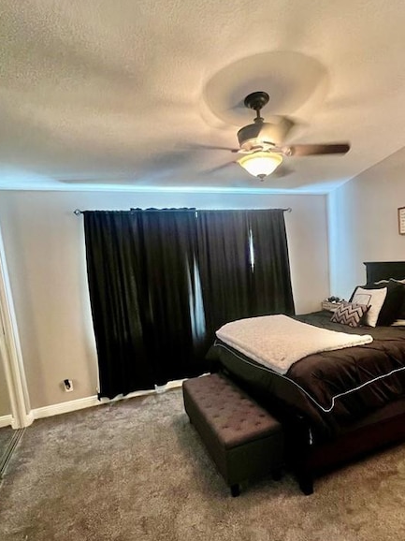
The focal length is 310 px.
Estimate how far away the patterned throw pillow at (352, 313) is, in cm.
316.0
